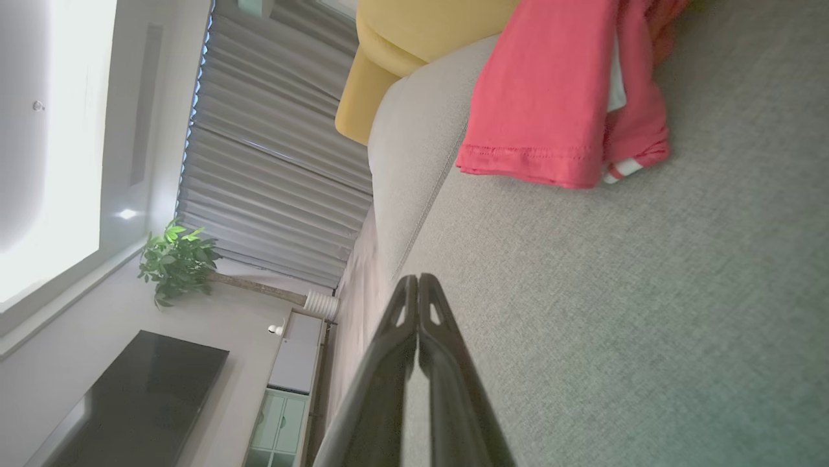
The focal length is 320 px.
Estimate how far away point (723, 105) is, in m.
0.126
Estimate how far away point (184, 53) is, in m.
2.856
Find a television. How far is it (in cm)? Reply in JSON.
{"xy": [125, 427], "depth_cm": 195.9}
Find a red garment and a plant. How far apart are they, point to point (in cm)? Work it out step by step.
Red garment: at (545, 135), depth ≈ 17.6 cm
Plant: at (177, 264), depth ≈ 301.9 cm
Difference in the image plane ≈ 236.4 cm
Depth difference = 301.9 − 17.6 = 284.3 cm
Straight-line distance = √(difference in the image plane² + depth difference²) = √(236.4² + 284.3²) = 369.7 cm
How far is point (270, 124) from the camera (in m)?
3.321
